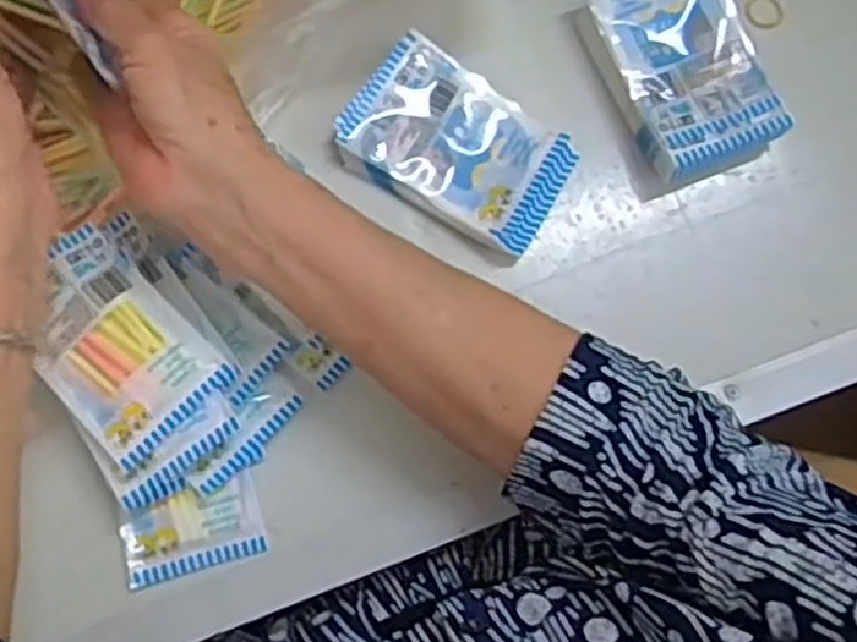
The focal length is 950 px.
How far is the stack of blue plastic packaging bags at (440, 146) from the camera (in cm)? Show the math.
Opposite edges: (362, 84), (549, 216)
Actual size ≈ 12.0 cm
Size in the image = √((549 - 362)² + (216 - 84)²) = 229 px
Distance from the camera = focal length × actual size / size in the image = 950 × 12.0 / 229 = 49.8 cm
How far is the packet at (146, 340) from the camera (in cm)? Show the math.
Opposite edges: (52, 255), (196, 412)
Actual size ≈ 9.9 cm
Size in the image = √((196 - 52)² + (412 - 255)²) = 213 px
Distance from the camera = focal length × actual size / size in the image = 950 × 9.9 / 213 = 44.2 cm
